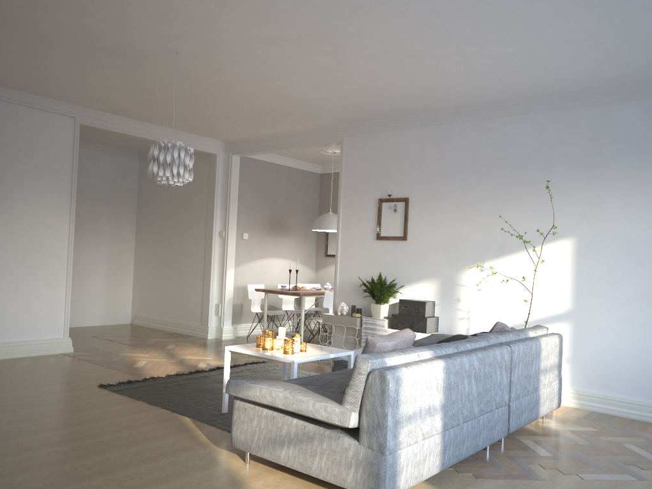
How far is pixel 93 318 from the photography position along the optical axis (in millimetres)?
8798

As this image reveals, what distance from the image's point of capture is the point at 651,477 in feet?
11.0

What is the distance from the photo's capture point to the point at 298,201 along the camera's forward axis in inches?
371

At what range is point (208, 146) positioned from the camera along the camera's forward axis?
7.95 metres

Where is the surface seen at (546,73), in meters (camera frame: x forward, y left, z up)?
(4.63, -1.78, 1.38)

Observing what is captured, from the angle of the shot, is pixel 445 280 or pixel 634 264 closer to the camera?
pixel 634 264

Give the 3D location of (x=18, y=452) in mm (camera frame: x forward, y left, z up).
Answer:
(3266, 1771, -1198)

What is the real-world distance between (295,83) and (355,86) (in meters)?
0.55

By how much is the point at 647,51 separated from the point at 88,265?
771 cm

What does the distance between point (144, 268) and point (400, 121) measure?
4978 mm

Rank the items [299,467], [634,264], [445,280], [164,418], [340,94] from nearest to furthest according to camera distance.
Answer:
[299,467] < [164,418] < [634,264] < [340,94] < [445,280]

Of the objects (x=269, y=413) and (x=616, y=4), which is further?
(x=616, y=4)

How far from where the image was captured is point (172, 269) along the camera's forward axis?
28.4 feet

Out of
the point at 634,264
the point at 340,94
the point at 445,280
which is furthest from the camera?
the point at 445,280

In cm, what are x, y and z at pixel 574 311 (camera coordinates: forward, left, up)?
(506, -221, -60)

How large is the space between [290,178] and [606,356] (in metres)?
5.69

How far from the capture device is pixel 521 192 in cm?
543

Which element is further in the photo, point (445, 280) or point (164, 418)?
point (445, 280)

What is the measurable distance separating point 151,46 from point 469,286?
3634 mm

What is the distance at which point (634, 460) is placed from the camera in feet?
11.9

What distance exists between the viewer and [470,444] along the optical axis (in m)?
3.29

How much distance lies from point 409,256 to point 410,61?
2.29 meters

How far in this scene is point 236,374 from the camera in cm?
567
